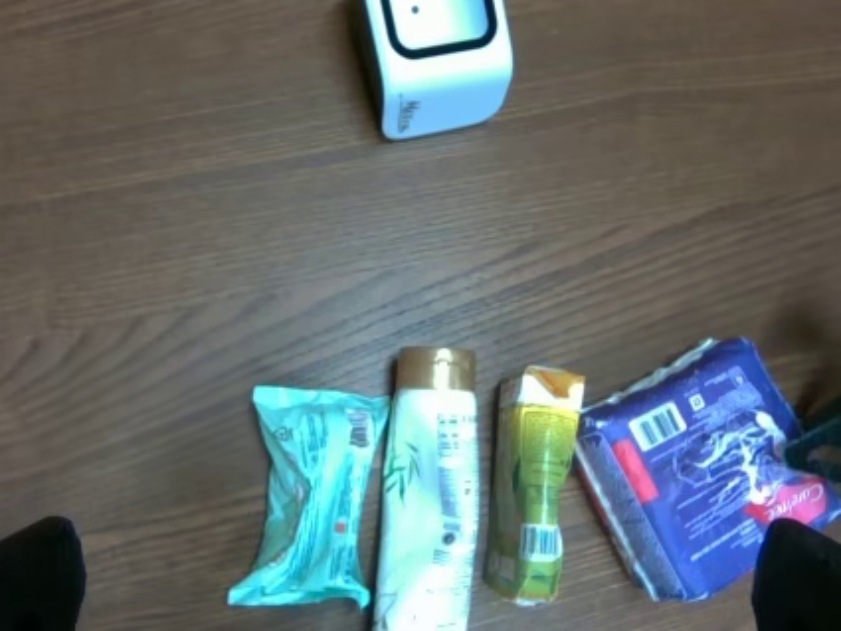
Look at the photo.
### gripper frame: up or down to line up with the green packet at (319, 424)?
down

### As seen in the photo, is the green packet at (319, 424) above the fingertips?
yes

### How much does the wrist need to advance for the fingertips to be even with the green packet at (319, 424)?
approx. 0.249 metres

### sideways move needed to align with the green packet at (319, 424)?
left by 0.053 metres

